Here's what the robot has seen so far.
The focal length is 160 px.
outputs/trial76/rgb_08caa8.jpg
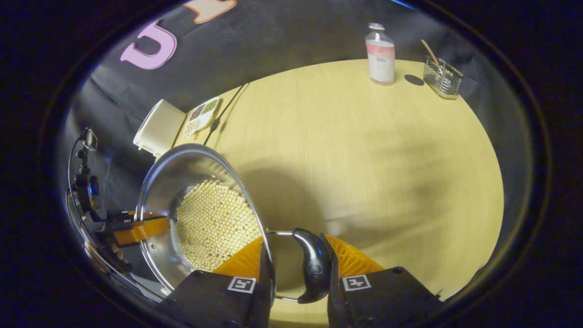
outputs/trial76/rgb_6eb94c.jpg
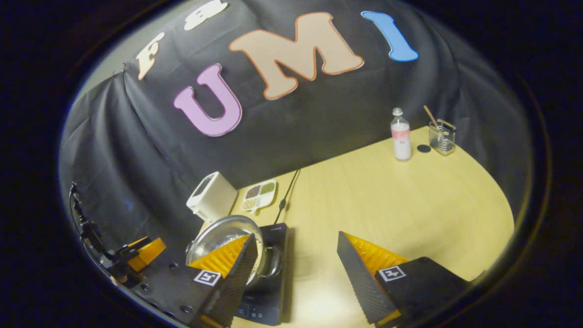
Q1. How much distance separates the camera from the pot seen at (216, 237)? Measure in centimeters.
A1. 35.4 cm.

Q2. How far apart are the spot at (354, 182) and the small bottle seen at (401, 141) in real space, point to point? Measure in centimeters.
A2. 21.2 cm.

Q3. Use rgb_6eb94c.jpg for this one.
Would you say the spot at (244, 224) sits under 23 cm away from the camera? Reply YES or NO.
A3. NO.

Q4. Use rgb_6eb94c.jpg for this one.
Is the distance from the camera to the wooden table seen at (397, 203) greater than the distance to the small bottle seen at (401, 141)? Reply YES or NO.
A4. NO.

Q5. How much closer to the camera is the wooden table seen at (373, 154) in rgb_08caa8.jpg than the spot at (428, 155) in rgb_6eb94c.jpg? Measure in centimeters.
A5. 15.3 cm.

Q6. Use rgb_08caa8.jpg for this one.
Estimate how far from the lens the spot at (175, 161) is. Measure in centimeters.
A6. 19.4 cm.

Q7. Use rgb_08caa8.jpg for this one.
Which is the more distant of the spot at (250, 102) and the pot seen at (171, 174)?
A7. The spot at (250, 102).

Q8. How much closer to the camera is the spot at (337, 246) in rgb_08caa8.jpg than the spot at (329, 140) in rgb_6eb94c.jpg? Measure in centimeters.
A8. 47.9 cm.

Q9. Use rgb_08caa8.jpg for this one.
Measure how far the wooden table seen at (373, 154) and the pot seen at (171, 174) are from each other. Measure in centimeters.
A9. 34.2 cm.

